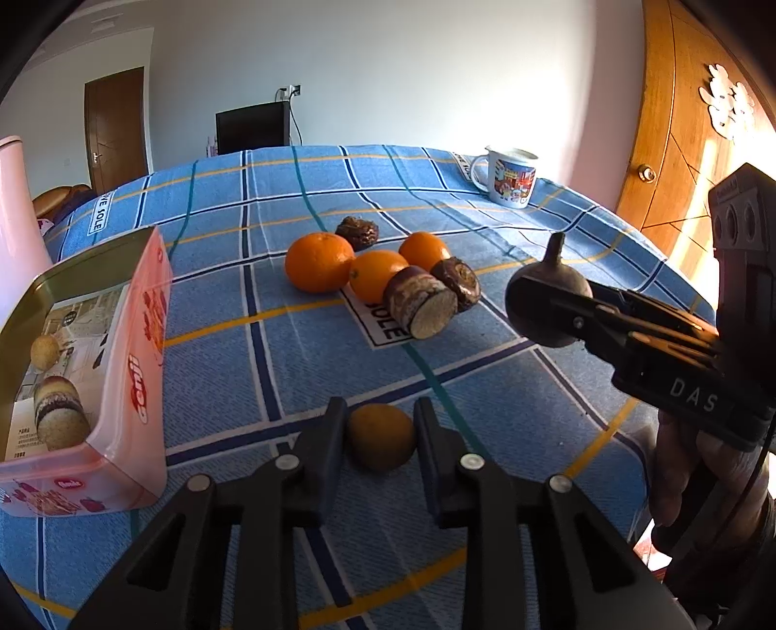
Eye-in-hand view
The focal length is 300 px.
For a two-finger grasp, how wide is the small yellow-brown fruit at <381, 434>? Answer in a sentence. The breadth of the small yellow-brown fruit at <381, 434> is about 2.4 centimetres.
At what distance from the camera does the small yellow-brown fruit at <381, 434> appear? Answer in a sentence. The photo places the small yellow-brown fruit at <381, 434> at a depth of 10.0 centimetres.
